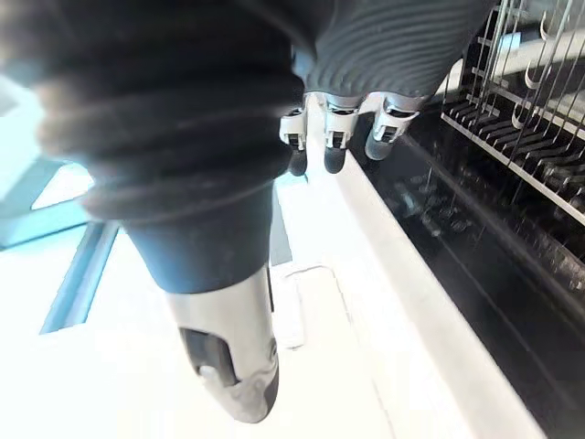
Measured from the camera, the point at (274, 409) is 664 mm away.
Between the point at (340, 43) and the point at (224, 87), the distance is 44 mm.
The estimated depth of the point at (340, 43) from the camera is 73 mm.
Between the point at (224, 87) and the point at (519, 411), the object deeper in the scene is the point at (519, 411).
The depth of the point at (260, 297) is 68 mm.
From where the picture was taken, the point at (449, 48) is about 76 mm away.
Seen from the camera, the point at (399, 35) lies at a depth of 70 mm.
